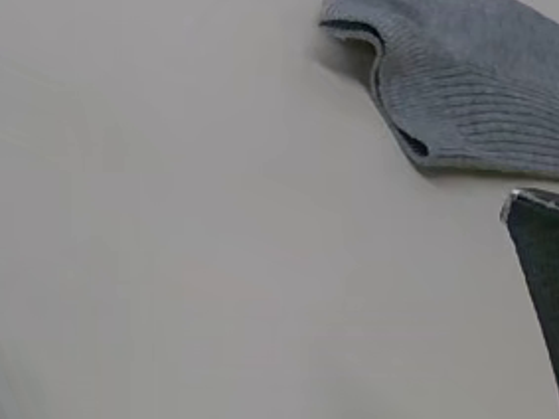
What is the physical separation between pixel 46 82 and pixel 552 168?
149 millimetres

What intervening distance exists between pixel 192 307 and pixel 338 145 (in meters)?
0.07

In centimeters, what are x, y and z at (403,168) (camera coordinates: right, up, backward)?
(3.5, 1.2, -22.4)

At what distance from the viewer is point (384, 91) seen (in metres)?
0.23

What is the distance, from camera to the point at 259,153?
0.21m

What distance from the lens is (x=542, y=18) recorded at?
288mm

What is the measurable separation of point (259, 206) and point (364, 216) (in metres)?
0.03

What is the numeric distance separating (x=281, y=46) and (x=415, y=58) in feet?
0.14

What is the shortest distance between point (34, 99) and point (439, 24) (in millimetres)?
141

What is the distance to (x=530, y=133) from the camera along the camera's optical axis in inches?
9.54

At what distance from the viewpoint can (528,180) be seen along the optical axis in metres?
0.24

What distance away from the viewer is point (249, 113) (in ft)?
0.72

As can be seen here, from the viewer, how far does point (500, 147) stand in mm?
234

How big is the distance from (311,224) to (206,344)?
47 millimetres

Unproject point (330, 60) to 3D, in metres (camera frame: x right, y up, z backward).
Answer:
(0.016, 0.047, -0.244)

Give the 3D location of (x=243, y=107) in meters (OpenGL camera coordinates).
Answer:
(-0.010, 0.029, -0.218)

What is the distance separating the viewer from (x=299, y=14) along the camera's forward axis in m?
0.25

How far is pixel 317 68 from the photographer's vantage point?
0.24 metres
